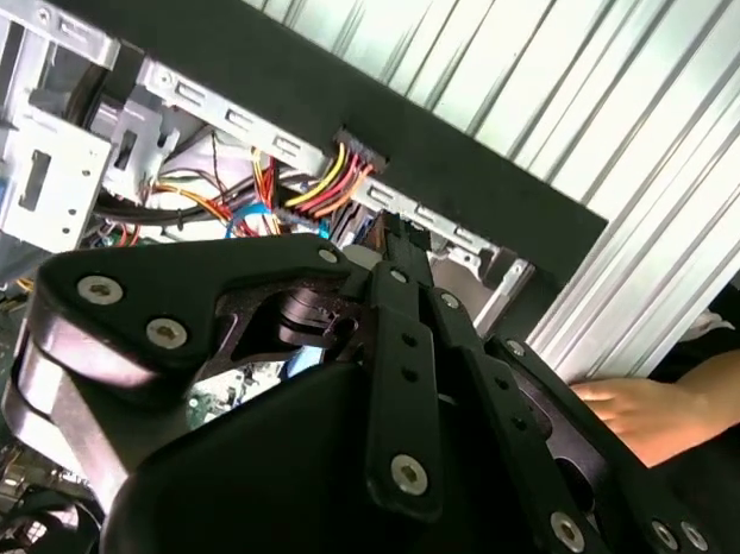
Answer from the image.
depth from camera for the surface at (320, 339) 11.3 centimetres
Looking at this photo, what's the depth of the surface at (693, 272)? 44.3 centimetres
How far from the surface at (69, 293) is the surface at (659, 176)? 45.7 centimetres
camera to the surface at (69, 293) distance pls 6.8 centimetres
How far into the scene is the surface at (659, 176), counting from the camera? 40.5 centimetres
